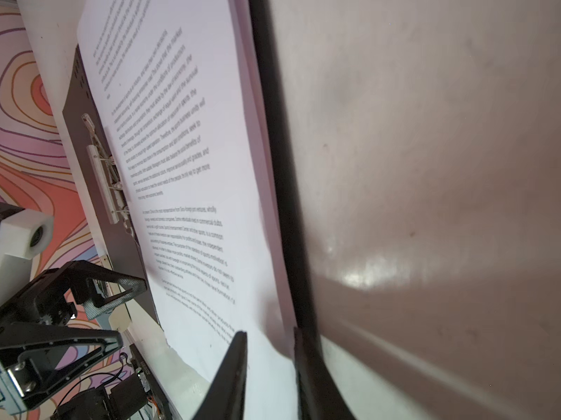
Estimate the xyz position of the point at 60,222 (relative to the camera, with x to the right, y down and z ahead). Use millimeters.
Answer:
(-572, 29, 581)

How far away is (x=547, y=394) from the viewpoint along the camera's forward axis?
0.183 ft

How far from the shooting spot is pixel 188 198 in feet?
0.403

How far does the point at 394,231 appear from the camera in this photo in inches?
2.67

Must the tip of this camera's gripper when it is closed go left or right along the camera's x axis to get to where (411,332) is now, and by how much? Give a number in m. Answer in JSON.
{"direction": "right", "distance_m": 0.045}

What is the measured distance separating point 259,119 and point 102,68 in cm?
17.8

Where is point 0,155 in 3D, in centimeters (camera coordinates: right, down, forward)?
(-63.5, -11.6, 49.6)

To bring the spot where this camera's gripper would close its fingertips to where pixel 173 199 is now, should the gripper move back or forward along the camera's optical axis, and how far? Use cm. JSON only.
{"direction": "forward", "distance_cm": 4.5}

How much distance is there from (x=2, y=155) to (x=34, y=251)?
0.536m

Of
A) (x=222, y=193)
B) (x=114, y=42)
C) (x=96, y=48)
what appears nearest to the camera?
(x=222, y=193)

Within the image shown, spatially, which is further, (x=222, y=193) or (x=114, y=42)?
(x=114, y=42)

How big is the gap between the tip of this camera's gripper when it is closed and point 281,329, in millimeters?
9

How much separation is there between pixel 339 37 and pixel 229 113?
0.040 m

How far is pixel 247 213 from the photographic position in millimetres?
94

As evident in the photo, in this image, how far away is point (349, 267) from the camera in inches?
3.20

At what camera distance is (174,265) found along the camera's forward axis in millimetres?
189

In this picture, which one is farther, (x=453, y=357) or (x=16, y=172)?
(x=16, y=172)

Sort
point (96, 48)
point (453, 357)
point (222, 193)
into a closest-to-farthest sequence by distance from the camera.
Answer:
point (453, 357) → point (222, 193) → point (96, 48)

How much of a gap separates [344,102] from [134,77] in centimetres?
13.2

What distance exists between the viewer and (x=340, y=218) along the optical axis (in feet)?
0.256

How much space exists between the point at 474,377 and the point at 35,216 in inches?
11.78

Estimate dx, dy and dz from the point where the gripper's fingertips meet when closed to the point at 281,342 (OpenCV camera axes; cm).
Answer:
(0.6, 0.3, 0.7)

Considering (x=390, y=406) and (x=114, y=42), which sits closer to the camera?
(x=390, y=406)

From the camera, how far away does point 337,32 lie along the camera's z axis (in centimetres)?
6.2

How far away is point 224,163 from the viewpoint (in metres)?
0.091

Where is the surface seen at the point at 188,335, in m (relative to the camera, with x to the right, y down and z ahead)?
(-0.084, 0.107, 0.210)
